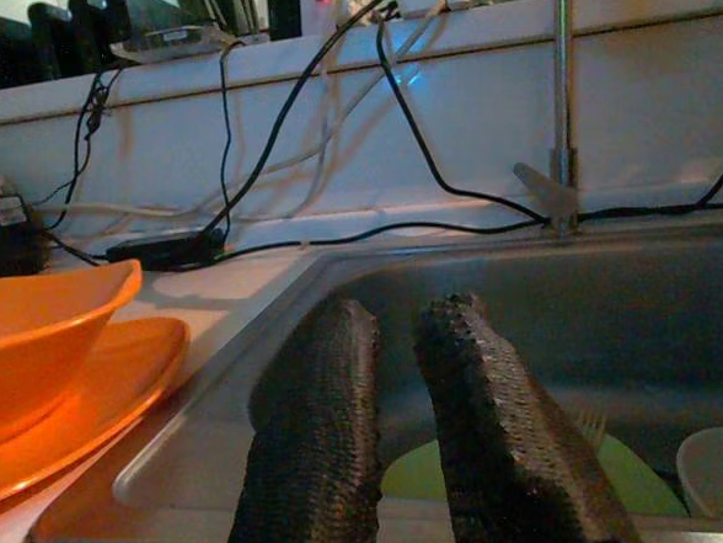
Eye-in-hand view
distance from camera to pixel x=165, y=475 (cm)? No need to be exact. Write numbers in words.
twenty centimetres
distance from camera to pixel x=483, y=313 (cm)? No need to be exact. Write numbers in words.
nine centimetres
distance from camera to pixel x=520, y=437 (cm)? No need to be exact. Write numbers in words.
six centimetres
distance from camera to pixel x=380, y=251 (cm)? No need to be exact. Write numbers in words.
fifty-three centimetres
